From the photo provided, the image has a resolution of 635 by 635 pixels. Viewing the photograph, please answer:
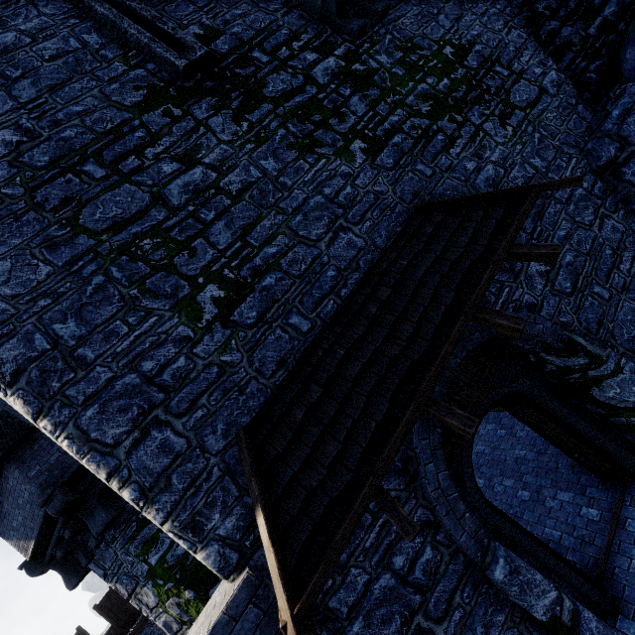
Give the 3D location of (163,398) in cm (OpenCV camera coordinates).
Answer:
(-178, 93, 366)

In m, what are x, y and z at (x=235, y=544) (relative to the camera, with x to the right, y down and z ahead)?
(-0.87, 2.41, 3.37)

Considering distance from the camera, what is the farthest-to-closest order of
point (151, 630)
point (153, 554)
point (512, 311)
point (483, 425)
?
point (151, 630)
point (483, 425)
point (153, 554)
point (512, 311)

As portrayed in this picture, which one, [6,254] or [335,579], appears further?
[6,254]

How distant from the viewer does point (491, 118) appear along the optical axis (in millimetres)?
6090

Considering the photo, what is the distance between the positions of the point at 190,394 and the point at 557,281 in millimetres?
5727

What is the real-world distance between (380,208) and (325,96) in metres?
2.39

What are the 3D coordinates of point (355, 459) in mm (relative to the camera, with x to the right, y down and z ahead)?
(378, 1408, 3141)

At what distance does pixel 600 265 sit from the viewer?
537cm

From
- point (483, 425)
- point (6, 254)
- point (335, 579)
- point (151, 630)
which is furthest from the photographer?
point (151, 630)

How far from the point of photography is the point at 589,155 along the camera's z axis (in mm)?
6148

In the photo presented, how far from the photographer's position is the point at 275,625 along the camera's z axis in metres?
3.09

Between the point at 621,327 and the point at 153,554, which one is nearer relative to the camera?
the point at 621,327

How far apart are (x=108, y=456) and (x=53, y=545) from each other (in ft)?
23.0

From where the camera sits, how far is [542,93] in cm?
658

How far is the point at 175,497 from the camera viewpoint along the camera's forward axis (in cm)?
342

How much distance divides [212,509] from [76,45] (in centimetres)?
714

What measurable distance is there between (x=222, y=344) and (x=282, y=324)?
0.79 meters

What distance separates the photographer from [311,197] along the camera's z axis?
4855 millimetres

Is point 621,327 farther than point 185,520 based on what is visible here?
Yes

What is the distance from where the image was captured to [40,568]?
8.05 metres

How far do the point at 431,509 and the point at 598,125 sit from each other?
787 centimetres

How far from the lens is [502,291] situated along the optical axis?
488 centimetres
